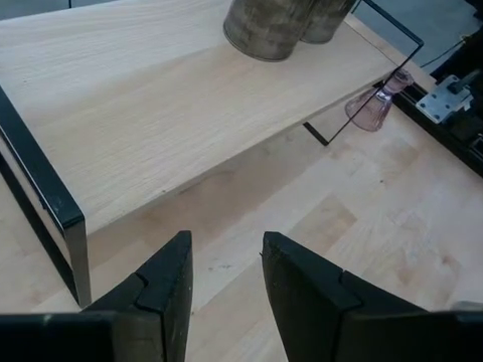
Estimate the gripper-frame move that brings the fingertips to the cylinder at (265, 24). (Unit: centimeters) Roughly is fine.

right by 5cm, up by 9cm and forward by 22cm

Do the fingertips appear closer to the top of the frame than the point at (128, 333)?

yes

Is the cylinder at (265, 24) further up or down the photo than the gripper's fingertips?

up

